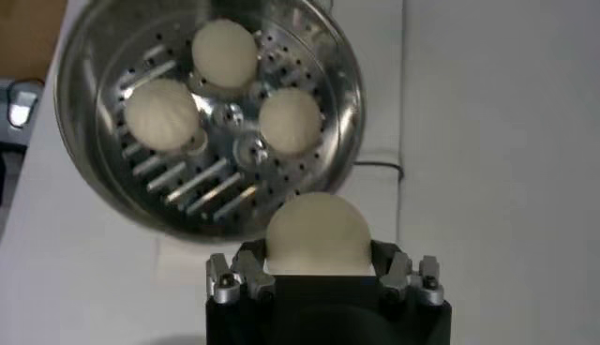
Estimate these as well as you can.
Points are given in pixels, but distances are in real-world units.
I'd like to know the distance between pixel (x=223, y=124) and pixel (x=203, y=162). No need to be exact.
~2 inches
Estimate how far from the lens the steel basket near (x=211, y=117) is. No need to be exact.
~14 inches
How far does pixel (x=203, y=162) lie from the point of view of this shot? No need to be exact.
~14 inches
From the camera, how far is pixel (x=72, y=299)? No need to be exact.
~17 inches
